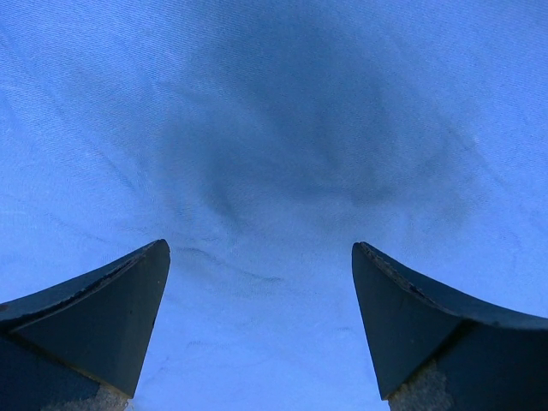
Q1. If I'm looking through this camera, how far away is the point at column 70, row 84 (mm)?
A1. Estimated at 146 mm.

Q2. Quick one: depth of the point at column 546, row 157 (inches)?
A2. Maybe 5.8 in.

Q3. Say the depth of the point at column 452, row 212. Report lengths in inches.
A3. Looks like 6.6 in.

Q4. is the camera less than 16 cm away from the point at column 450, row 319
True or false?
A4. True

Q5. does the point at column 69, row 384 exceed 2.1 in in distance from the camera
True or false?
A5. True

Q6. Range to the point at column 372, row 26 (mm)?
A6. Approximately 125 mm.

